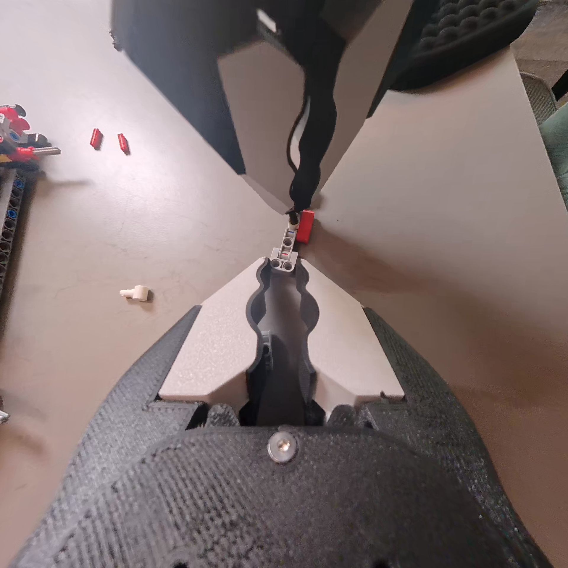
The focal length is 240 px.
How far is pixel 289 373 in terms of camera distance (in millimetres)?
137

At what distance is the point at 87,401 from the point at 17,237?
123mm

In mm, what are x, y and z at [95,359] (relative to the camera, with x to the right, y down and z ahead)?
(-111, 44, 140)

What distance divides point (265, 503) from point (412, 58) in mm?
278

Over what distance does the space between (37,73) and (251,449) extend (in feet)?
1.108

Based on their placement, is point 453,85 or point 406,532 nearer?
point 406,532

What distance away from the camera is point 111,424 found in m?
0.057

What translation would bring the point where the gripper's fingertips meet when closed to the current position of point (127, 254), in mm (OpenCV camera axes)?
(-104, -5, 6)

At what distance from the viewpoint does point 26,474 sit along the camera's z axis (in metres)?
0.123

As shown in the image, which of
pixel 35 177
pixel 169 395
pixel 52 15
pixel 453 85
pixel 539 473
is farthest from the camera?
pixel 52 15

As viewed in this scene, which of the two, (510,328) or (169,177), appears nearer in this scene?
(510,328)

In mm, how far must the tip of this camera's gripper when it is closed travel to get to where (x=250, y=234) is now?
32

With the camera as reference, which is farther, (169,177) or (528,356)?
(169,177)

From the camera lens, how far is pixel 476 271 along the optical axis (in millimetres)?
155

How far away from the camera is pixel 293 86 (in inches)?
2.83

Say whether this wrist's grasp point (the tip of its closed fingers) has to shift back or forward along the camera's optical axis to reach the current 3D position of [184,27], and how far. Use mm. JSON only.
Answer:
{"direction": "back", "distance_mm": 104}

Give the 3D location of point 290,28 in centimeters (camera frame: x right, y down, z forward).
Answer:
(0.2, -6.6, 6.2)

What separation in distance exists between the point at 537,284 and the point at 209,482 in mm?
209

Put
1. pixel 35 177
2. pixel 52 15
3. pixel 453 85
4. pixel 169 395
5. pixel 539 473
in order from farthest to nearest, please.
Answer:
pixel 52 15 → pixel 453 85 → pixel 35 177 → pixel 539 473 → pixel 169 395

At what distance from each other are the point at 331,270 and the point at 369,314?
0.066m

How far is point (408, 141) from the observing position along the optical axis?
0.185m

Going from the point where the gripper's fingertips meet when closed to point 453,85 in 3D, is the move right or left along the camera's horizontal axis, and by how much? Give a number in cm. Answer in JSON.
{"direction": "right", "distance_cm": 14.3}

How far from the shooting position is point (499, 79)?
203mm

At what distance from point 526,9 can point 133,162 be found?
347mm

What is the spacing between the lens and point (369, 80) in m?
0.086

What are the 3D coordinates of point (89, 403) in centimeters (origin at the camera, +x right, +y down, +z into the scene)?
(-10.8, 6.6, 13.3)

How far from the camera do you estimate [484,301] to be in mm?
149
